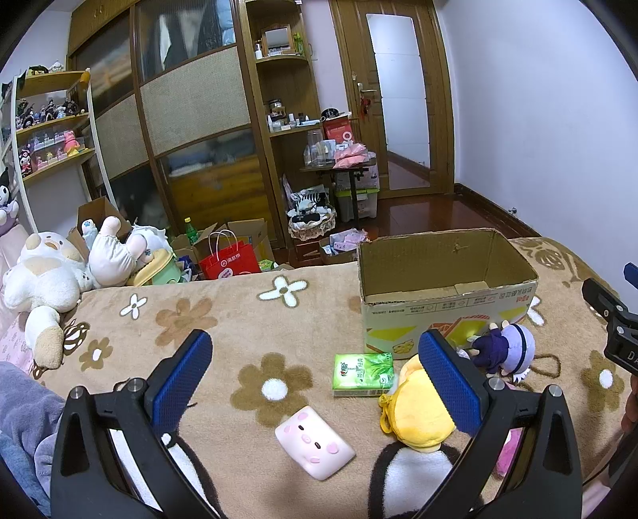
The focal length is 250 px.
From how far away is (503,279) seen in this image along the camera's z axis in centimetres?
31.0

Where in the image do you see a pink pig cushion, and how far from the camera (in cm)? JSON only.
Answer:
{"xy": [314, 446], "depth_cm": 18.2}

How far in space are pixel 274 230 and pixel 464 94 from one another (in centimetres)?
185.7

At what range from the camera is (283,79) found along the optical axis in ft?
3.878

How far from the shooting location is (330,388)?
285 millimetres

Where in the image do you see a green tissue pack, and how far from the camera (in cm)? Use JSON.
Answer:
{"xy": [363, 375], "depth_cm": 26.2}

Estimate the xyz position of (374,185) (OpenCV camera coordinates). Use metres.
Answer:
(0.385, -0.497, 1.533)

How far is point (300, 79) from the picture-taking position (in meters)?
1.188

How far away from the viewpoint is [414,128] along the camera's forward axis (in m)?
1.700

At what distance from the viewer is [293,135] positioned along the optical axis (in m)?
1.340

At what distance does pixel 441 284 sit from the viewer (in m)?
0.393

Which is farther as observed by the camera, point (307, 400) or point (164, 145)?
point (164, 145)

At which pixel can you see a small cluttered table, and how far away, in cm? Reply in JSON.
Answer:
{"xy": [339, 168], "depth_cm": 110.5}

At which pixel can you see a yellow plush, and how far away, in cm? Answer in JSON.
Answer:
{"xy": [419, 411], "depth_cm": 19.2}

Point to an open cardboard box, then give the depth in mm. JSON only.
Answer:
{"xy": [446, 307], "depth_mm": 241}

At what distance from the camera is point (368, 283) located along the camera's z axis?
40.5 centimetres

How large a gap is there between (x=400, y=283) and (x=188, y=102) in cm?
136.5

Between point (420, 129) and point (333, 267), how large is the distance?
5.980ft

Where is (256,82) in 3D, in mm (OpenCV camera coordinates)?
(-301, -907, 983)

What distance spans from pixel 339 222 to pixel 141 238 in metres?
1.231

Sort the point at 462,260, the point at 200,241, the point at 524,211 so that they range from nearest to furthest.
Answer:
the point at 462,260 < the point at 200,241 < the point at 524,211

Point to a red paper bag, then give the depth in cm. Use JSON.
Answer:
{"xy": [229, 263], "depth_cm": 97.4}

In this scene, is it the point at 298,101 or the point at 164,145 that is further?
the point at 298,101
